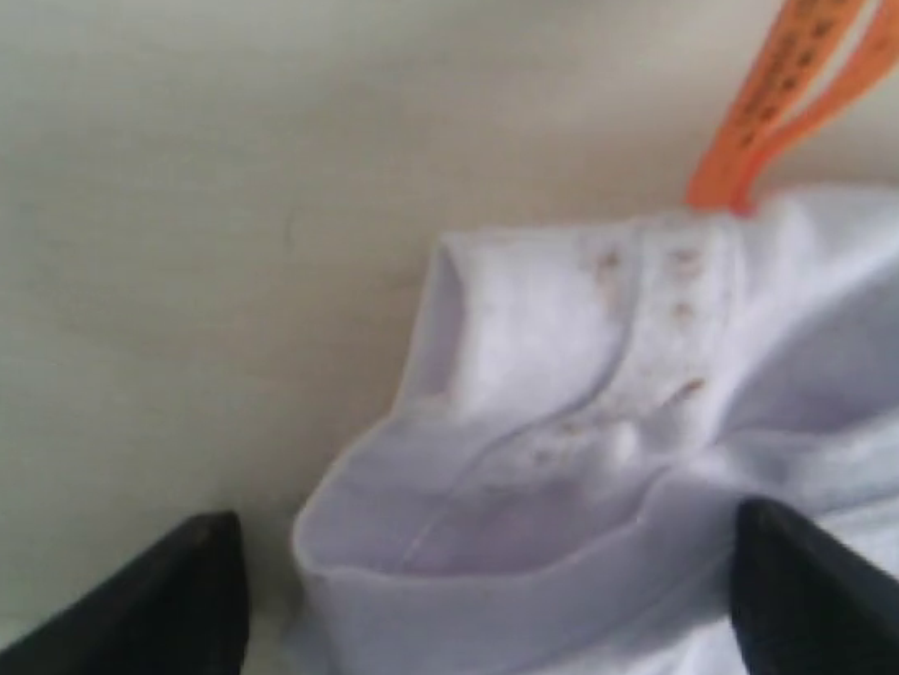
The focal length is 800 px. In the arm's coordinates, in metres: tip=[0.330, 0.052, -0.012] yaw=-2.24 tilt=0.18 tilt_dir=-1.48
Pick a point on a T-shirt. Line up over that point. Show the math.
T-shirt: pixel (515, 551)
Where the gripper would land: (487, 565)
Error right in the picture ~ 0.003 m
Error up in the picture ~ 0.005 m
Picture right, in the arm's axes = (cos(yaw), sin(yaw)) = (cos(-2.24), sin(-2.24)) = (-0.620, -0.784)
Picture up, in the arm's axes = (-sin(yaw), cos(yaw)) = (0.784, -0.620)
Move = error right * picture right + error up * picture up = 0.003 * (-0.620, -0.784) + 0.005 * (0.784, -0.620) = (0.002, -0.005) m
Goal = tip + move = (0.330, 0.052) + (0.002, -0.005) = (0.332, 0.047) m
Length of the move = sqrt(0.002**2 + (-0.005)**2) = 0.005 m
Lined up to begin with (within 0.02 m)? 0.005 < 0.02, so yes
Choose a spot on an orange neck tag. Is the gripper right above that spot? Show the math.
Orange neck tag: pixel (762, 125)
Where the gripper would land: (487, 565)
Error right in the picture ~ 0.042 m
Error up in the picture ~ 0.063 m
Picture right, in the arm's axes = (cos(yaw), sin(yaw)) = (cos(-2.24), sin(-2.24)) = (-0.620, -0.784)
Picture up, in the arm's axes = (-sin(yaw), cos(yaw)) = (0.784, -0.620)
Move = error right * picture right + error up * picture up = 0.042 * (-0.620, -0.784) + 0.063 * (0.784, -0.620) = (0.023, -0.072) m
Goal = tip + move = (0.330, 0.052) + (0.023, -0.072) = (0.353, -0.020) m
Length of the move = sqrt(0.023**2 + (-0.072)**2) = 0.076 m
Lined up (within 0.02 m)? 0.076 >= 0.02, so no
